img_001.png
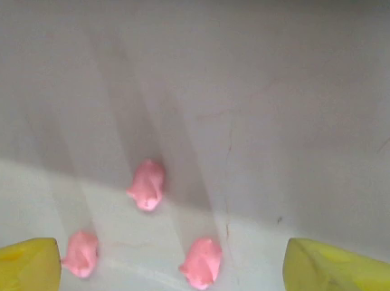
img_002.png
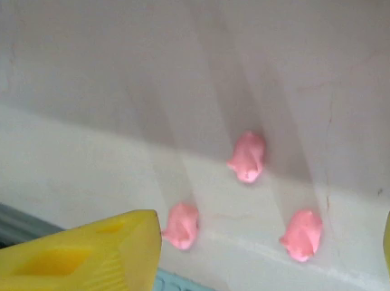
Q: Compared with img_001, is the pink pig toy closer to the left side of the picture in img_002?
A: no
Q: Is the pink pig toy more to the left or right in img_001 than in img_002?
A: left
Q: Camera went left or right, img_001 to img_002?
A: left
